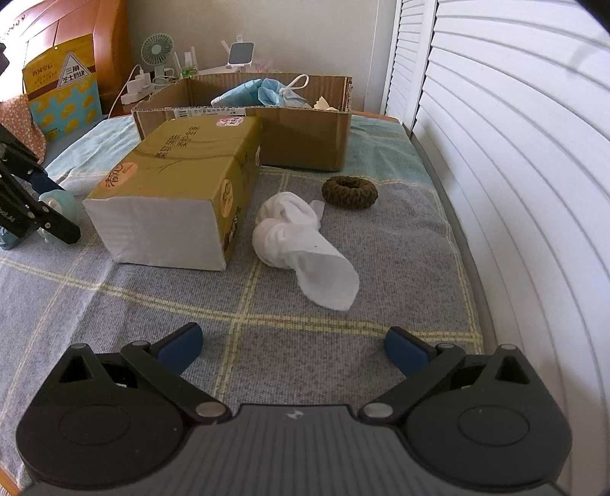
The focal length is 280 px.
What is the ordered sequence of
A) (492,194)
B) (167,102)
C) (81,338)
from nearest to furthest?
(81,338) → (492,194) → (167,102)

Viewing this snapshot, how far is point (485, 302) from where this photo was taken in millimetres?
176

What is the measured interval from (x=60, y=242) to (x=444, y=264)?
1.084ft

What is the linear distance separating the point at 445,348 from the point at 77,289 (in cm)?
22.8

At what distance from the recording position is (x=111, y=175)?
0.155 meters

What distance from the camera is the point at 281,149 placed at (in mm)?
250

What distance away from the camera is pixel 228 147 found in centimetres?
17.5

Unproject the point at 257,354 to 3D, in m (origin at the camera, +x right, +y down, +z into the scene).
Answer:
(-0.020, 0.049, 0.143)

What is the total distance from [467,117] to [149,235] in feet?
0.962

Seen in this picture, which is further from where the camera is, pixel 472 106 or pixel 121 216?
pixel 472 106

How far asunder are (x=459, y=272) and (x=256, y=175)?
18.5 cm

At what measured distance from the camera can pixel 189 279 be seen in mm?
175

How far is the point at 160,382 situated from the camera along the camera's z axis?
2.54 inches

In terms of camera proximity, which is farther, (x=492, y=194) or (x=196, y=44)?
(x=196, y=44)

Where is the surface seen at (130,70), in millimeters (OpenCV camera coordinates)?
(-551, -644, 673)

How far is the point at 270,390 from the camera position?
0.130 m

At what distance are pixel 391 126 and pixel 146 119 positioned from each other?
0.319 metres

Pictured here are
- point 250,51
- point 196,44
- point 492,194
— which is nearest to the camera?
point 492,194

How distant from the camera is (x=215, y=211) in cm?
14.4

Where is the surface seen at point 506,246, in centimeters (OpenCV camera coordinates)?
(14.9, -1.1, 16.1)

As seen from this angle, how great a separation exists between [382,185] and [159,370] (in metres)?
0.232

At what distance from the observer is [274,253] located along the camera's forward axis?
0.161 meters

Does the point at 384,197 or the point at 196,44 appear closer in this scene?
the point at 384,197
